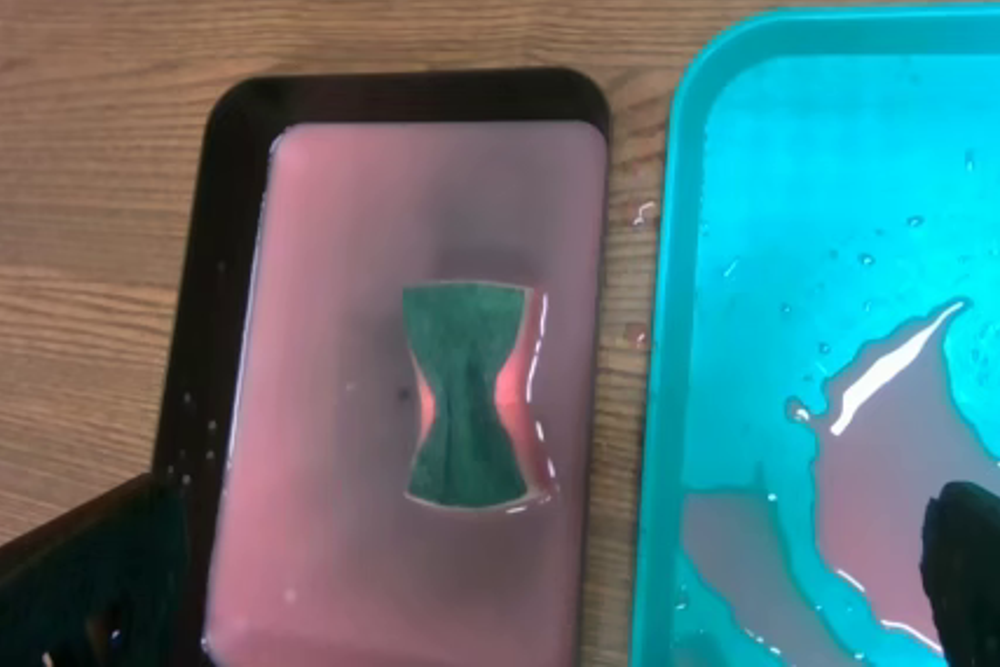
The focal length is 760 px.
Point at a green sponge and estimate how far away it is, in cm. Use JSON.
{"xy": [462, 317], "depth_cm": 30.4}
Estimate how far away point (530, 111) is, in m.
0.339
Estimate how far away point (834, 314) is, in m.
0.299
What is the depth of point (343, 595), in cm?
32.4
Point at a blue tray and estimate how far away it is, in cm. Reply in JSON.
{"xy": [982, 284], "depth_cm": 28.8}
